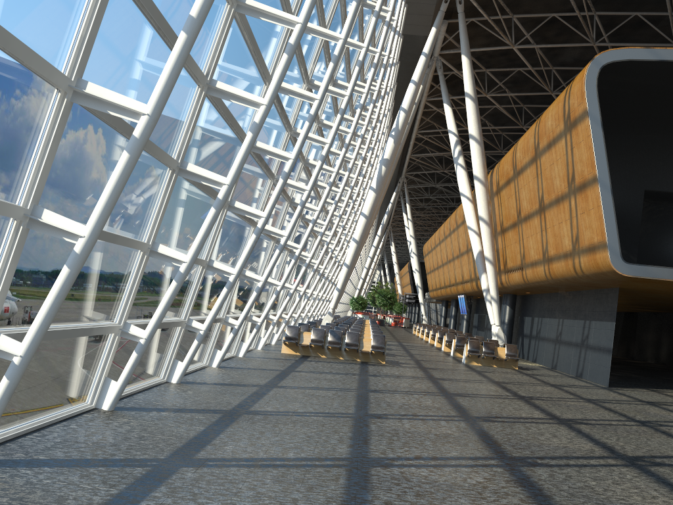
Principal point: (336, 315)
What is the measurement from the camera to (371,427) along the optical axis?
815 centimetres

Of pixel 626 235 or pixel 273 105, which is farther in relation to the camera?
pixel 626 235

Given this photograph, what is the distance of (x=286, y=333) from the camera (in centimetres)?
1814

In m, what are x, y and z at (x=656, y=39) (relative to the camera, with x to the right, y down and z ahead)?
(17.61, -15.21, 31.92)

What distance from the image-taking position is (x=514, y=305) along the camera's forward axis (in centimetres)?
2847

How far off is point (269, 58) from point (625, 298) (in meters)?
18.0

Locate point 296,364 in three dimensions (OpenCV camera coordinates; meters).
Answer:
(-1.04, 1.29, 15.19)

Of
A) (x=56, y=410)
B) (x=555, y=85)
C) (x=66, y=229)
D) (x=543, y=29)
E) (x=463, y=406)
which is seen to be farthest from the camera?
(x=555, y=85)

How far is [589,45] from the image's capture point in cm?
2878

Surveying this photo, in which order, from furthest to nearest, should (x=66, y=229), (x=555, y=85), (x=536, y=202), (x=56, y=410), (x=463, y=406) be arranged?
(x=555, y=85) → (x=536, y=202) → (x=463, y=406) → (x=56, y=410) → (x=66, y=229)

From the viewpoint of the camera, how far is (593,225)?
14.6 meters

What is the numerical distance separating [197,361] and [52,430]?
600 centimetres

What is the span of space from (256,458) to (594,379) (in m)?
15.6

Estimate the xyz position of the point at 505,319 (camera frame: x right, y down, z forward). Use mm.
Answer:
(8306, 219, 28549)

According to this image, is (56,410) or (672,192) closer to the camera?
(56,410)

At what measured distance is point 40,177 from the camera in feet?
15.8

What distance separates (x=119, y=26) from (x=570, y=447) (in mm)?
7498

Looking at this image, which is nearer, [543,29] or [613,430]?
[613,430]

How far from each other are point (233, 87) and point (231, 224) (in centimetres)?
387

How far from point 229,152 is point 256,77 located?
4.25 ft

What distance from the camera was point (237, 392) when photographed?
997 centimetres

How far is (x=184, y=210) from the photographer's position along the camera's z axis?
27.7 ft

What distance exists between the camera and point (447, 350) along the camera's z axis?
2698cm
